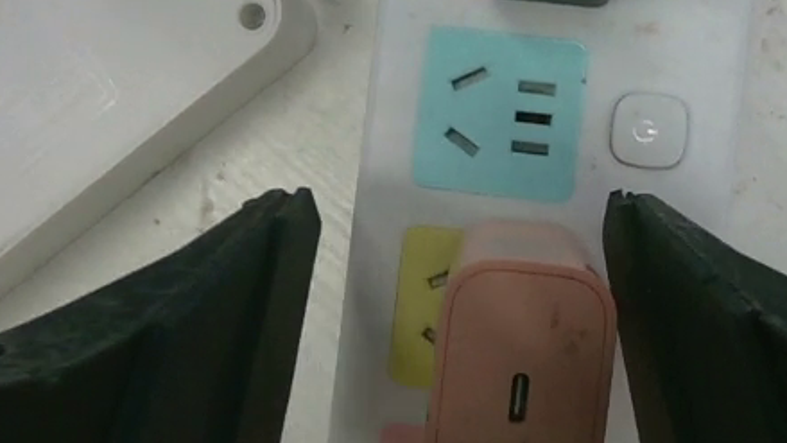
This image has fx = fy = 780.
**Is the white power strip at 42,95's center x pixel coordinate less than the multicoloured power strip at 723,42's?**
yes

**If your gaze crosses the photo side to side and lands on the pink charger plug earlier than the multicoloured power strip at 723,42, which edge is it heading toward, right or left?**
right

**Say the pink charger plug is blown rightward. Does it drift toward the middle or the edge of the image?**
the edge

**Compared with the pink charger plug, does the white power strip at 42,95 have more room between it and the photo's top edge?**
no

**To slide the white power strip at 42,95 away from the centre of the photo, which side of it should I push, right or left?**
right

